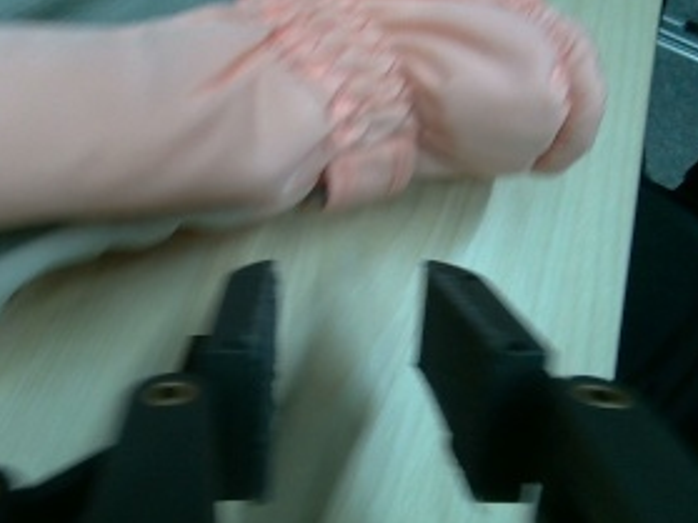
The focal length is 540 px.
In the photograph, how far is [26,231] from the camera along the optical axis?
91 mm

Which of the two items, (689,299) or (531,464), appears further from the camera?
(689,299)

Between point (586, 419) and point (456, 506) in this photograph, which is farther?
point (456, 506)

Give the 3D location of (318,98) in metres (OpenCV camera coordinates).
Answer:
(-0.006, -0.031, 0.104)

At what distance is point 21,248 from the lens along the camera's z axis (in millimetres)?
91

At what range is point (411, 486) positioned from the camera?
0.399ft

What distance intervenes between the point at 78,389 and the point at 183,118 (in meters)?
0.064

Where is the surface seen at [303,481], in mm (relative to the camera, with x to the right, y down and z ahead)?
(-10, 48, 116)

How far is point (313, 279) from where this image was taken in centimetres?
13.3

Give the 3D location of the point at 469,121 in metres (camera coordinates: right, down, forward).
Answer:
(0.024, -0.029, 0.114)

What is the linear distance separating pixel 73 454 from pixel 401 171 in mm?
92

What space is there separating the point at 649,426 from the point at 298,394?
0.075 m

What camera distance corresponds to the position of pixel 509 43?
113mm

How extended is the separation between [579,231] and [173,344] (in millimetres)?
113

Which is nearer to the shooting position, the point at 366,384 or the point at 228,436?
the point at 228,436

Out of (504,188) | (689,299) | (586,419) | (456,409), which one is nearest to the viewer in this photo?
(586,419)

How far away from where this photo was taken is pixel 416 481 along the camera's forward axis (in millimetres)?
122

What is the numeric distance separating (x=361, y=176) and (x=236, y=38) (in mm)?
37

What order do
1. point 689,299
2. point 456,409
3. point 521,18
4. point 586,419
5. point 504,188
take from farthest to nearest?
1. point 689,299
2. point 504,188
3. point 521,18
4. point 456,409
5. point 586,419

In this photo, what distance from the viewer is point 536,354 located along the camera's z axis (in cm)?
7.3

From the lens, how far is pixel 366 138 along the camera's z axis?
0.370 feet

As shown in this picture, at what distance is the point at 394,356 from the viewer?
0.131m

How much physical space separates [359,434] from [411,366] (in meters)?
0.021
